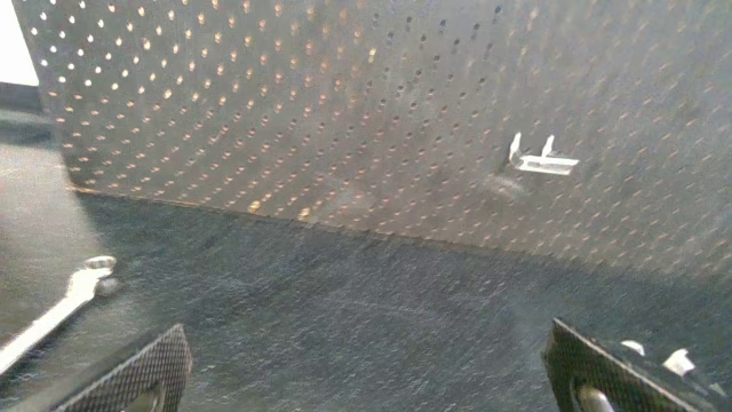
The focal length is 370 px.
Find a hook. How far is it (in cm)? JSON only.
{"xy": [539, 160], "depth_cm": 31.7}
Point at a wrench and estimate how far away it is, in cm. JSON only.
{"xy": [57, 309], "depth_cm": 27.0}
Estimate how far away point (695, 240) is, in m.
0.337
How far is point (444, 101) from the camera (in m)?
0.312
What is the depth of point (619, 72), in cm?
28.3
